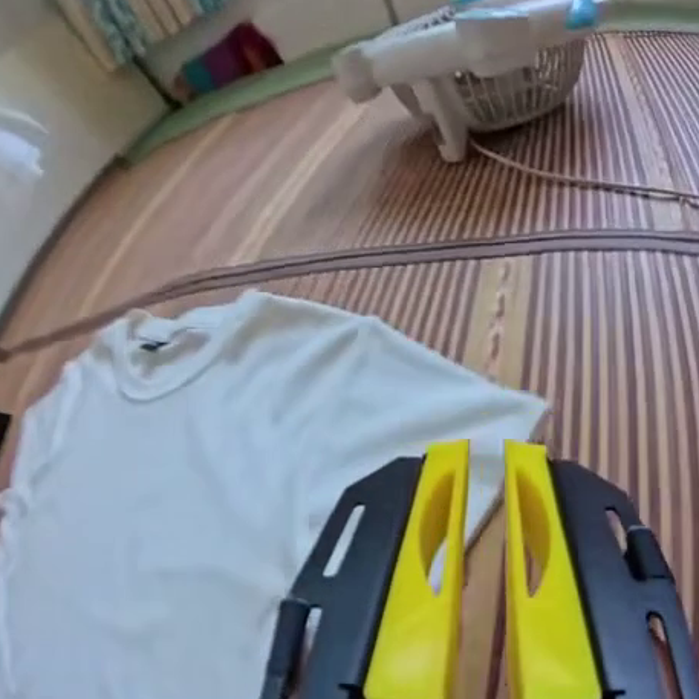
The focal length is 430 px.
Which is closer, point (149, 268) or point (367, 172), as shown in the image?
point (367, 172)

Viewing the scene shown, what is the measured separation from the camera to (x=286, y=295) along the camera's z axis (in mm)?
495

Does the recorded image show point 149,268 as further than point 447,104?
Yes

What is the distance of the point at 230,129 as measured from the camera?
45.27 inches

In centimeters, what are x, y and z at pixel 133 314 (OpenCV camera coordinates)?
(-31.7, -6.2, 62.0)

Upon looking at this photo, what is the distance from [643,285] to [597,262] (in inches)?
1.89

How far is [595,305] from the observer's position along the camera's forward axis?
304 millimetres

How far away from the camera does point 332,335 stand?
0.397 metres

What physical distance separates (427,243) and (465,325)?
5.25 inches

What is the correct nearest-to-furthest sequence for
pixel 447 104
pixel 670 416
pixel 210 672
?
pixel 670 416
pixel 210 672
pixel 447 104

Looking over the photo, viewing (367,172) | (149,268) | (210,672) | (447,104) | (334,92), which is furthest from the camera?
(334,92)

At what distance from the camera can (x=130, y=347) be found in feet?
1.869

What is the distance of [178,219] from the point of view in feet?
2.811

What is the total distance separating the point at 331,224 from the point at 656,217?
380mm

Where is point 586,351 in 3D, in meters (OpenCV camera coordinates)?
(0.170, -0.005, 0.283)

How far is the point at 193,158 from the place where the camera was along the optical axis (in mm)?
1128

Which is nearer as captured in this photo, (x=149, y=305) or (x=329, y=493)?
(x=329, y=493)

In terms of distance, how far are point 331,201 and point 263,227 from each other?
10.3 cm

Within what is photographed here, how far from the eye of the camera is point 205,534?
34.5 cm

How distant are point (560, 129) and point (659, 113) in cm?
14.4

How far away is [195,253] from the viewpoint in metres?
0.694

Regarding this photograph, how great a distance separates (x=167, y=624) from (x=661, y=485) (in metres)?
0.402

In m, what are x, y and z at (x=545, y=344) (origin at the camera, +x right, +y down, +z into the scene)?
(0.146, -0.008, 0.304)
